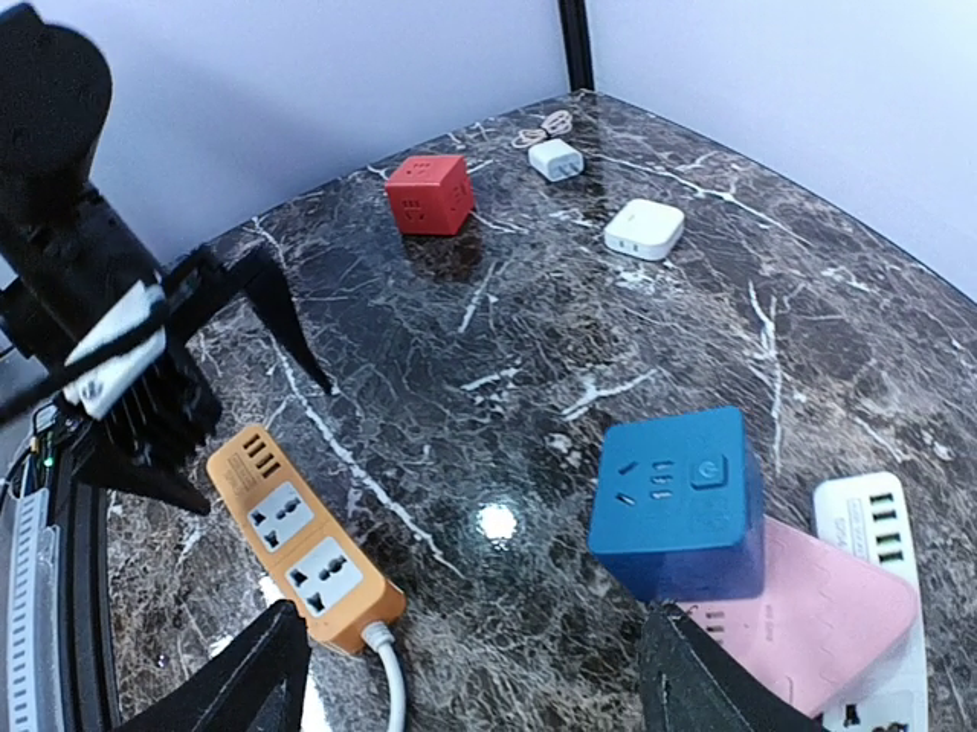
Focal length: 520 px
(1) Seen from the reverse side of a transparent slide of this photo, which side of the white adapter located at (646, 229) is the white power strip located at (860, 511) on: left or right?
Solution: Left
(2) To push the plug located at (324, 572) away from the blue cube socket, which side of the plug does my hand go on, left or right, from the camera's view?
Solution: Right
(3) Suppose the white power strip leans over sideways onto the red cube located at (429, 191). Which side of the white power strip should be propped, right or left, camera's view?
Solution: Left
(4) Which statement about distance from the camera is false: the white adapter is nearer or the blue cube socket is nearer?
Solution: The white adapter is nearer
(5) Is it true that the blue cube socket is anywhere but the left half of the image?
Solution: Yes
(6) Where would the white adapter land, bottom or top, once the image is given a quarter-turn clockwise?
Solution: Bottom
